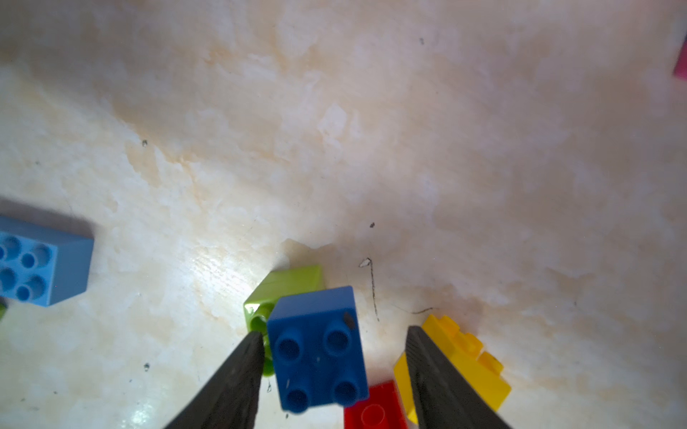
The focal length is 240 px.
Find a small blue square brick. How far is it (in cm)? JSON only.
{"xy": [313, 333], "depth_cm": 8.2}
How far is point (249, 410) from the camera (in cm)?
8.3
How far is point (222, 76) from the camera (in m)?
0.137
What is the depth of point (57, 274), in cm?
12.7
